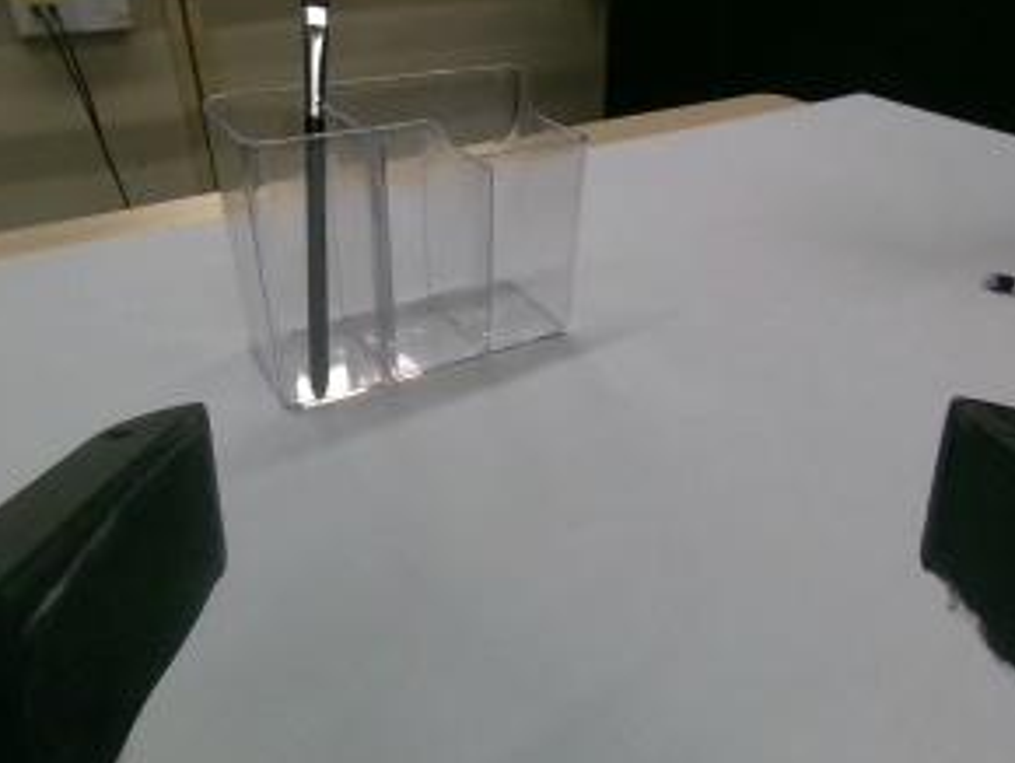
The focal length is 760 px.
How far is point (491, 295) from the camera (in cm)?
29.9
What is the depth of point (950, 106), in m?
1.13
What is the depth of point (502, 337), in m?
0.31
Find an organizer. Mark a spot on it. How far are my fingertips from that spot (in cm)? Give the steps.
Where the fingertips would meet: at (562, 432), depth ≈ 11.4 cm
Organizer: at (449, 166), depth ≈ 26.0 cm
Forward = object depth - fingertip depth = 26.0 - 11.4 = 14.6 cm
Right of the fingertips ≈ -2.6 cm
Down from the fingertips ≈ -8.1 cm
Total distance = sqrt(forward^2 + right^2 + down^2) = sqrt(14.6^2 + (-2.6)^2 + (-8.1)^2) = 16.9 cm
